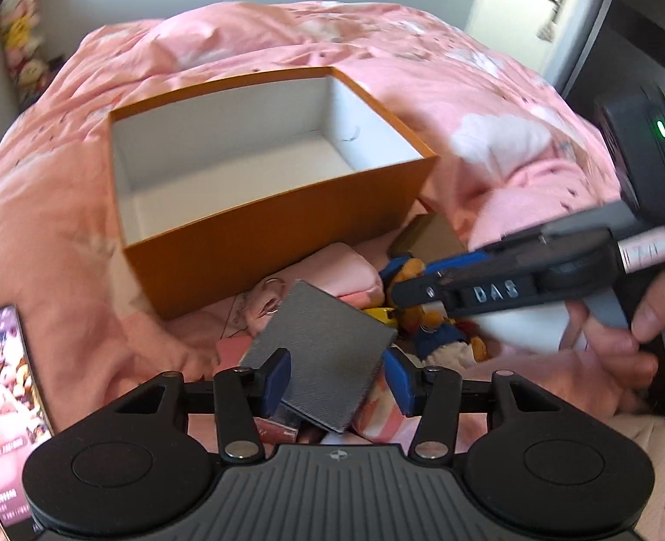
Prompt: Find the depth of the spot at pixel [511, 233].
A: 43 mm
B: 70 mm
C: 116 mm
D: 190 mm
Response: D: 190 mm

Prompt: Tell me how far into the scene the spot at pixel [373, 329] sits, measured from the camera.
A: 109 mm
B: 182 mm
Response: B: 182 mm

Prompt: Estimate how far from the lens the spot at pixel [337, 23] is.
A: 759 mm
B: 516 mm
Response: A: 759 mm

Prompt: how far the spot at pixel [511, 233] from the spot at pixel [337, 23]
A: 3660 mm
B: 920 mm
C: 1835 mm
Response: B: 920 mm

